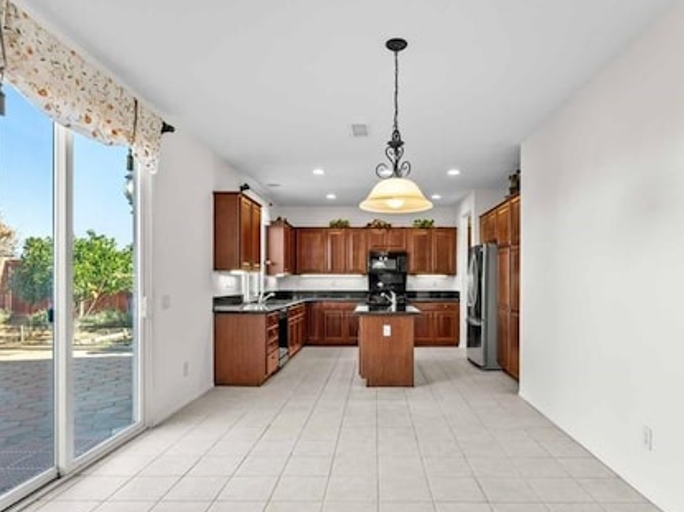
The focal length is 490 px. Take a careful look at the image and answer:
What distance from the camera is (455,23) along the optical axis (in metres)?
2.75

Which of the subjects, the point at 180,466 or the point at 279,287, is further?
the point at 279,287

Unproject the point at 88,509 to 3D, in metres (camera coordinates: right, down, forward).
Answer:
(-1.35, 1.36, 2.70)

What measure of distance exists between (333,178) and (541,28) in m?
4.41

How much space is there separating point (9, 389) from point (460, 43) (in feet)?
11.3

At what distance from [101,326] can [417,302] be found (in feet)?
20.2

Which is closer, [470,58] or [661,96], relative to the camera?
[661,96]

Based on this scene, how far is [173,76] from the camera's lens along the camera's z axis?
3620mm

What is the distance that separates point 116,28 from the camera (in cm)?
298

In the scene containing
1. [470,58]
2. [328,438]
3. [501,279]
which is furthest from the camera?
[501,279]

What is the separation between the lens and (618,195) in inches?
119

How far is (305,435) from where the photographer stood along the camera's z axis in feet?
12.7

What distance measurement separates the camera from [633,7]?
2.52 m

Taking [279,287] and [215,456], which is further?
[279,287]

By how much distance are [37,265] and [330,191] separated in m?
5.39

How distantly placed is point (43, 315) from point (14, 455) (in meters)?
0.97

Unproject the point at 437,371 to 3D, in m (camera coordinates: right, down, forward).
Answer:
(1.30, 1.56, 6.50)

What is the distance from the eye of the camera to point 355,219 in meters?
9.66

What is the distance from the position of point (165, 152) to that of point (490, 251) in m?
4.14

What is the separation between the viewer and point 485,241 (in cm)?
698

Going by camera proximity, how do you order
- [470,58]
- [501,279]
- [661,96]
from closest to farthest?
[661,96] < [470,58] < [501,279]

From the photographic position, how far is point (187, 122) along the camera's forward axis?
470 centimetres

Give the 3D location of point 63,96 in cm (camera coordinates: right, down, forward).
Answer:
(-157, -90, 298)
